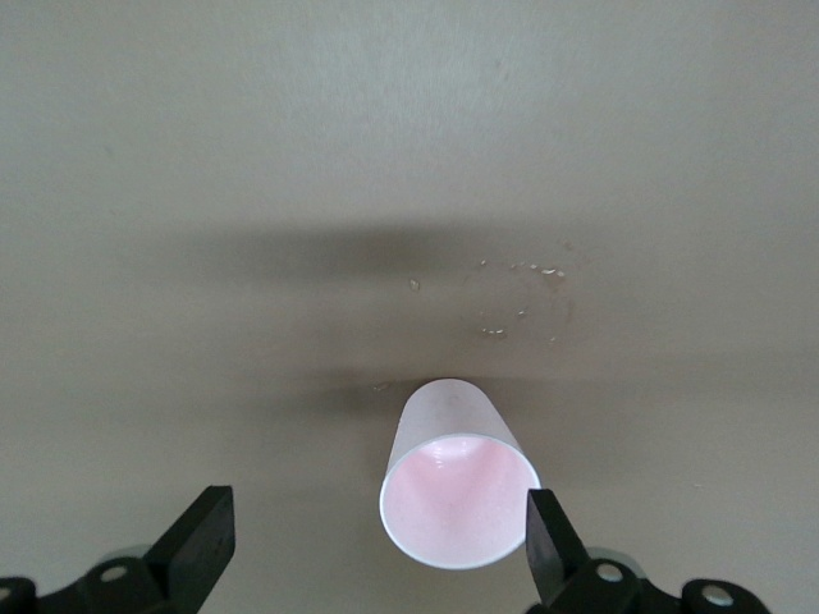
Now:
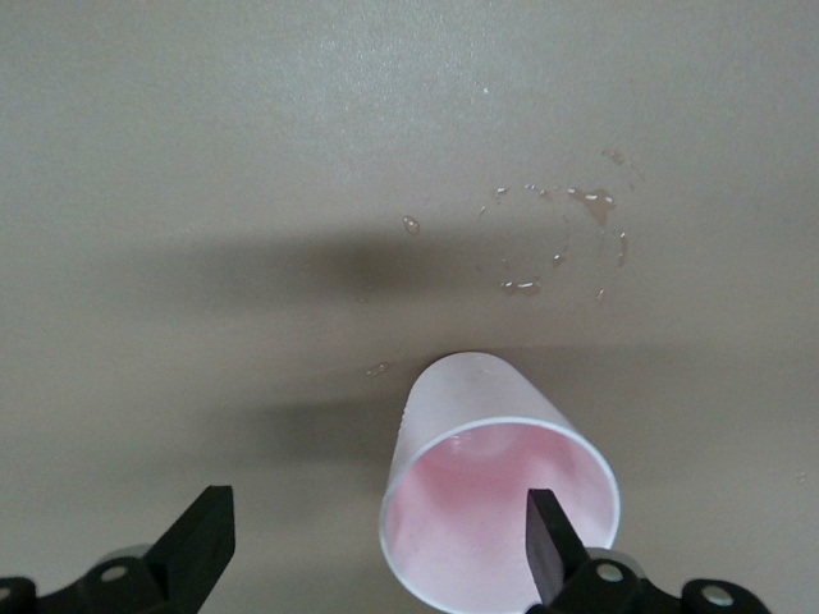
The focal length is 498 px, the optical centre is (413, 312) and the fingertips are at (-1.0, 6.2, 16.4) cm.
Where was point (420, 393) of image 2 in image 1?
[412, 408]
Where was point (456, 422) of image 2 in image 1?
[438, 433]
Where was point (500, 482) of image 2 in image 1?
[466, 477]
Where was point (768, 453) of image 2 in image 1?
[672, 466]
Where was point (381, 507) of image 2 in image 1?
[381, 488]
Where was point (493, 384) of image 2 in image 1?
[466, 408]
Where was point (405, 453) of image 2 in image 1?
[400, 451]
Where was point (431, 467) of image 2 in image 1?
[418, 462]
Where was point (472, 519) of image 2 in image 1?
[444, 501]
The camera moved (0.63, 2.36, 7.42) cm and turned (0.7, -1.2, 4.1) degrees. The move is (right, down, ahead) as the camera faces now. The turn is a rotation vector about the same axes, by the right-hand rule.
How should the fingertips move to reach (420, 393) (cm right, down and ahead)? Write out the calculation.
In image 1: (412, 408)
Lens distortion: small
Without the rotation = (412, 408) rotated by (-0.7, 1.2, -4.1) degrees = (430, 414)
Disparity in y = 414 - 393 = 21 px
Pixels from centre = 414 - 312 = 102 px
Depth = (focal length * move down - pixels from centre * move ahead) / disparity = (498 * 2.36 - 102 * 7.42) / 21 = (1175.28 - 756.84) / 21 = 418.44 / 21 = 19.9 cm
Right of the camera = (x - centre x) * depth / focal length = (420 - 413) * 19.9 / 498 = 0.3 cm
Down from the camera = (y - centre y) * depth / focal length = (393 - 312) * 19.9 / 498 = 3.2 cm
From the fingertips = (right, down, depth) - fingertips = (0.3, 3.2, 19.9) - (-1.0, 6.2, 16.4) = (1.3, -3.0, 3.5) cm
Between the fingers? no
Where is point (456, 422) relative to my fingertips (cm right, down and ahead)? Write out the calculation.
In image 1: (438, 433)
Lens distortion: small, but the point shifts too little to triangulate reliably
Estimated depth ≈ 15.4 cm
Right of the camera = (x - centre x) * depth / focal length = (456 - 413) * 15.4 / 498 = 1.3 cm
Down from the camera = (y - centre y) * depth / focal length = (422 - 312) * 15.4 / 498 = 3.4 cm
From the fingertips = (right, down, depth) - fingertips = (1.3, 3.4, 15.4) - (-1.0, 6.2, 16.4) = (2.3, -2.8, -1.0) cm
Between the fingers? no
